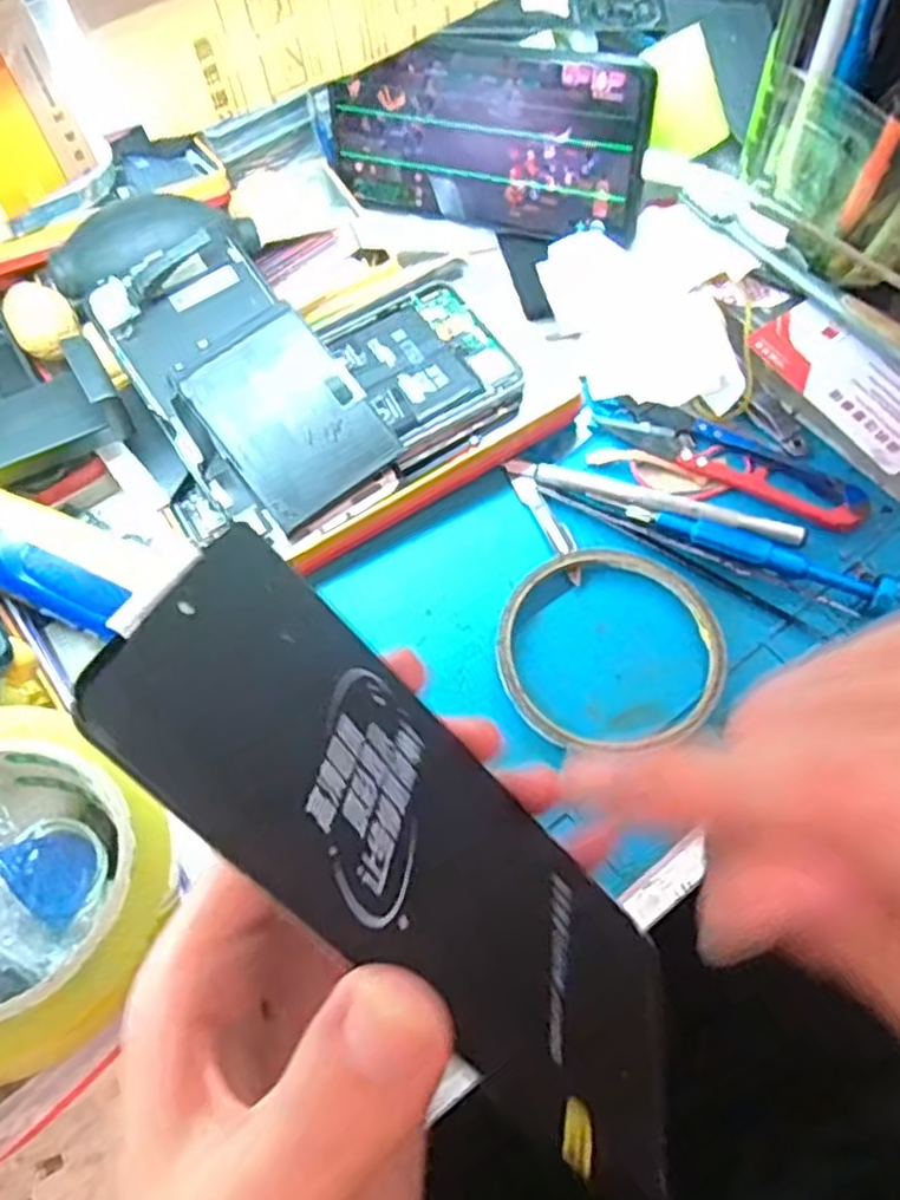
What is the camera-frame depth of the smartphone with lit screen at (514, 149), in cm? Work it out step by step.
Edges: (329, 102), (647, 145)
Physical size parallel to the image plane ≈ 14.9 cm
Apparent size = √((647 - 329)² + (145 - 102)²) = 321 px
Focal length ≈ 820 px
Depth = focal length × physical size / apparent size = 820 × 14.9 / 321 = 38.1 cm
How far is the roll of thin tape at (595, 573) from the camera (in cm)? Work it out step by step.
Edges: (496, 649), (726, 649)
Physical size parallel to the image plane ≈ 8.8 cm
Apparent size = 726 - 496 = 230 px
Depth = focal length × physical size / apparent size = 820 × 8.8 / 230 = 31.4 cm
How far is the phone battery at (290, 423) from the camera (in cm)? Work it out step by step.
Edges: (233, 345), (344, 497)
Physical size parallel to the image plane ≈ 7.7 cm
Apparent size = √((344 - 233)² + (497 - 345)²) = 188 px
Depth = focal length × physical size / apparent size = 820 × 7.7 / 188 = 33.6 cm
